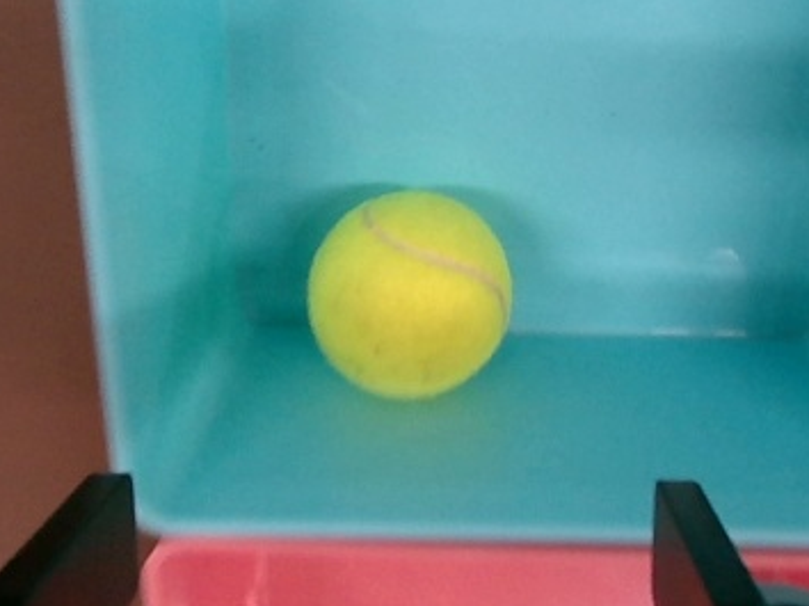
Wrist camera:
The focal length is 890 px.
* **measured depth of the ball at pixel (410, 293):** 0.267 m
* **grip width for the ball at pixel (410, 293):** 0.065 m
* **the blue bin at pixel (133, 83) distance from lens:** 0.224 m
